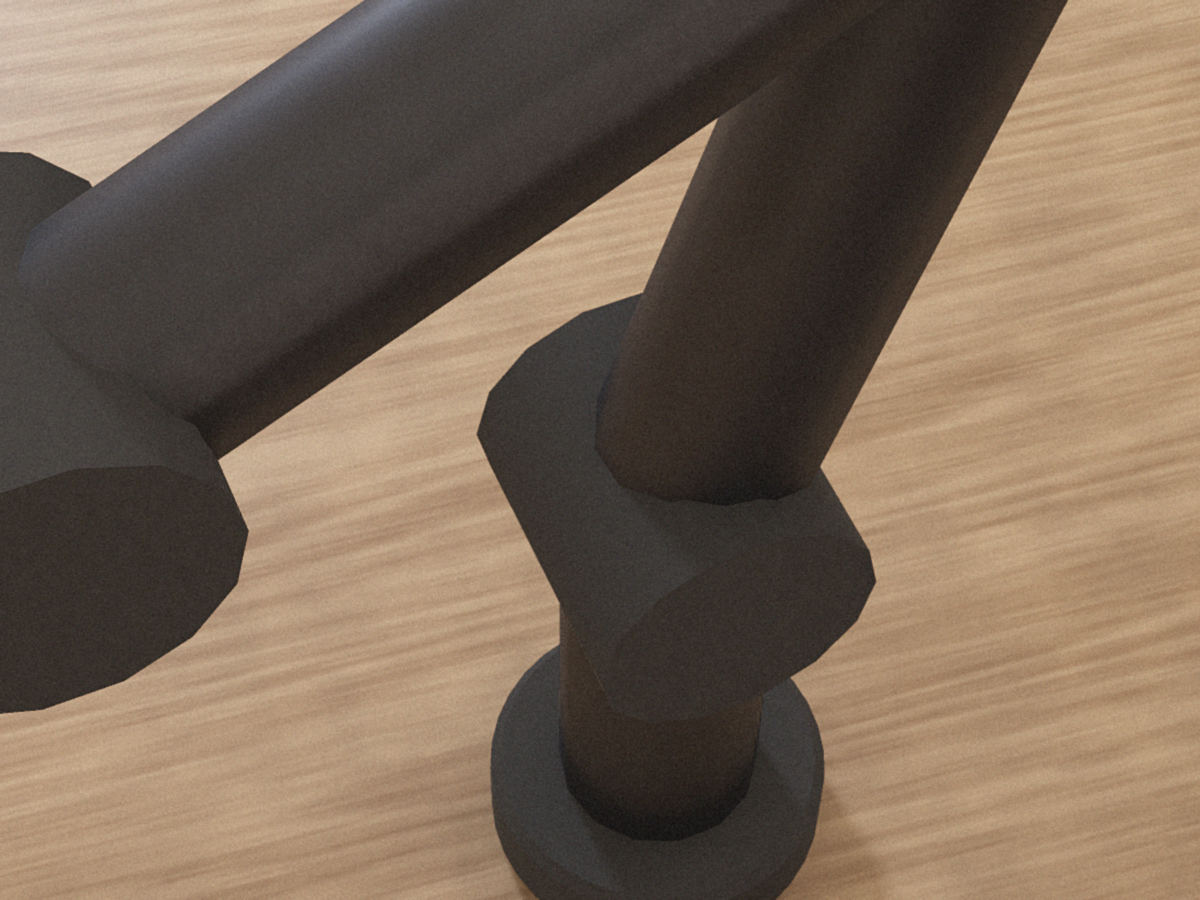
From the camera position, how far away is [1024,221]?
1217 millimetres

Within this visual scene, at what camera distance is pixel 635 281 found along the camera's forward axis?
1.195 meters

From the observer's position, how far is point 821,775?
3.349 ft

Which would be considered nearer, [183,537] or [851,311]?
[183,537]

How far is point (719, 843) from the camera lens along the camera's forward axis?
100.1 centimetres

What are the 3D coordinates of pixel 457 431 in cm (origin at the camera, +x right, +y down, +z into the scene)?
(-5.9, -0.8, 114.8)

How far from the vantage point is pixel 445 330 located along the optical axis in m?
1.178

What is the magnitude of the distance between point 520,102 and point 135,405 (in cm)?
11.3

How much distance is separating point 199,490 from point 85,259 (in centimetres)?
6.0

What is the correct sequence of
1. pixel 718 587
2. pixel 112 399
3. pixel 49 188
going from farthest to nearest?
pixel 718 587, pixel 49 188, pixel 112 399

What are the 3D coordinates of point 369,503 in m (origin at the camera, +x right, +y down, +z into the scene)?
(-0.094, 0.022, 1.127)

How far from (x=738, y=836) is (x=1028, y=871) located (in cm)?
11.6

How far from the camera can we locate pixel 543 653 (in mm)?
1087

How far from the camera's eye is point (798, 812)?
1.009 meters

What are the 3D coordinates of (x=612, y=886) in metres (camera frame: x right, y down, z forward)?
(0.004, 0.156, 0.991)

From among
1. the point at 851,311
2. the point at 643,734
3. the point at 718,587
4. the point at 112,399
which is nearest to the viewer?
the point at 112,399

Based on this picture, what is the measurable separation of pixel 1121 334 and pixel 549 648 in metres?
0.289

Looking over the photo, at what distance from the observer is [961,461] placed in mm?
1143

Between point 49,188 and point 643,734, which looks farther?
point 643,734

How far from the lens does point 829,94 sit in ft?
2.379

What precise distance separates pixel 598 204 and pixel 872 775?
30.2 centimetres

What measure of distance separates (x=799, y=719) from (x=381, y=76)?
44.9cm
